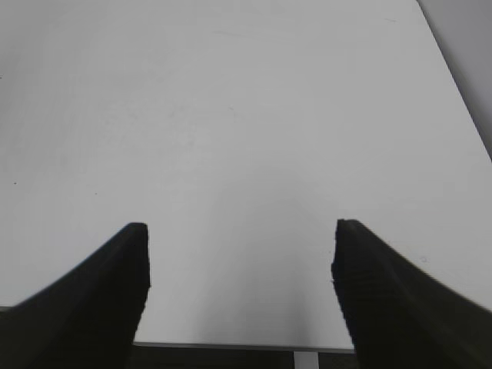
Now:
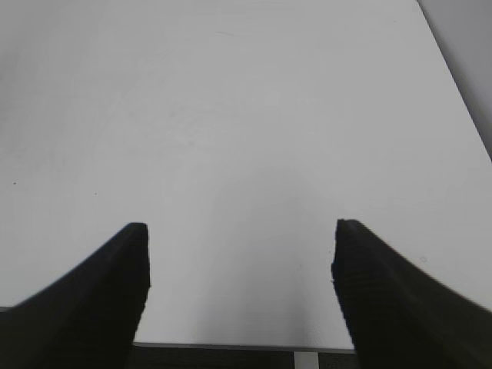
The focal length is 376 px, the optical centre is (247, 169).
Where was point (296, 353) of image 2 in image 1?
[296, 353]
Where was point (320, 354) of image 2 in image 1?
[320, 354]
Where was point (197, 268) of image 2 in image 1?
[198, 268]
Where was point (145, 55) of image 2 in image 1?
[145, 55]
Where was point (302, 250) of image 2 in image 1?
[302, 251]
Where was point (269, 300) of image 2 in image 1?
[269, 300]
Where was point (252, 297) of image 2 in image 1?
[252, 297]
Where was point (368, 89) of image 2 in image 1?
[368, 89]
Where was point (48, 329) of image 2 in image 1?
on the gripper
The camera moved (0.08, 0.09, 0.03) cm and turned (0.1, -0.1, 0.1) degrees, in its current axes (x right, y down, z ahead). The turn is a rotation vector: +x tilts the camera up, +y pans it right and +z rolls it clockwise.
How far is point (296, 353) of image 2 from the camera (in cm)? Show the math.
Same point in image 1: (296, 353)
Lens distortion: small
Corrected for the turn = (296, 353) rotated by (-0.1, 0.1, -0.1) degrees = (297, 354)
Disparity in x = 297 − 296 = 1 px, too small to triangulate
Depth by eye ≈ 32.4 cm
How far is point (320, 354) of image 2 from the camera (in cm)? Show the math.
Same point in image 1: (320, 354)
Lens distortion: small
Corrected for the turn = (320, 354) rotated by (-0.1, 0.1, -0.1) degrees = (321, 355)
Disparity in x = 321 − 320 = 1 px, too small to triangulate
Depth by eye ≈ 32.3 cm
